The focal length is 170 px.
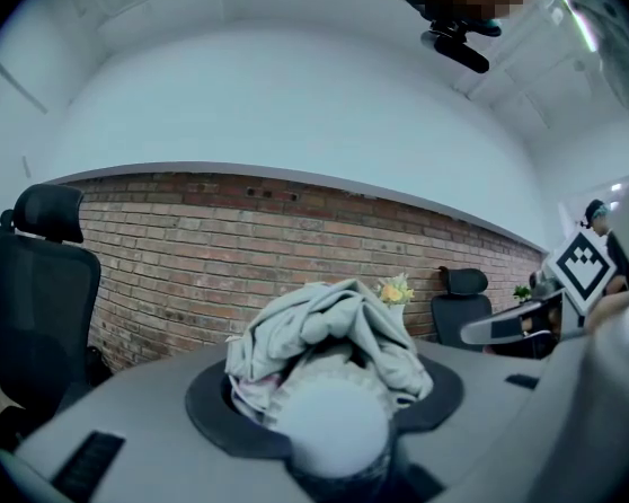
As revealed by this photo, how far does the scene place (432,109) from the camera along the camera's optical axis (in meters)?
0.815

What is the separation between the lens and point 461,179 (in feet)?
2.537

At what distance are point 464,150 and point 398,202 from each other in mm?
728

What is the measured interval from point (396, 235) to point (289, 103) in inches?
33.16

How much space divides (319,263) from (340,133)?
0.599m

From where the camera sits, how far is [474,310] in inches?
26.58

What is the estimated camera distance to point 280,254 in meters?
0.723

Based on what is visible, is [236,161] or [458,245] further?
[458,245]

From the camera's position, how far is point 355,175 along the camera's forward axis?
660 mm

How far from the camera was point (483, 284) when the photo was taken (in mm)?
701

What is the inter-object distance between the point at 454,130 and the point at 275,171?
1.284 metres

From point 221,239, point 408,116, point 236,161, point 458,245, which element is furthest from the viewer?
point 458,245

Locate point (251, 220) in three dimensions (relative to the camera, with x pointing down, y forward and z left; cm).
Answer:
(-13.5, 72.2, 27.5)

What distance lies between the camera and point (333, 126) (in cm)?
67.4

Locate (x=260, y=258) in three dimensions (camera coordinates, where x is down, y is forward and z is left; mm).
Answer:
(31, 709, 227)

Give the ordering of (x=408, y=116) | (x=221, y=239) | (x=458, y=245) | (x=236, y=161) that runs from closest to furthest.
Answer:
(x=236, y=161), (x=221, y=239), (x=408, y=116), (x=458, y=245)

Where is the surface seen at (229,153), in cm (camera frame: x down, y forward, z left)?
(-39.0, 59.6, 34.6)

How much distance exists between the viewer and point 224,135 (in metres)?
0.602

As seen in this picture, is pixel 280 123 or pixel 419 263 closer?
pixel 280 123

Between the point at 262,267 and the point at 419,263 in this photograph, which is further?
the point at 419,263

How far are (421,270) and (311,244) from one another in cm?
59.7

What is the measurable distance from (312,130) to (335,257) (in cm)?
58.0

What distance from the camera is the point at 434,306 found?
2.142 ft
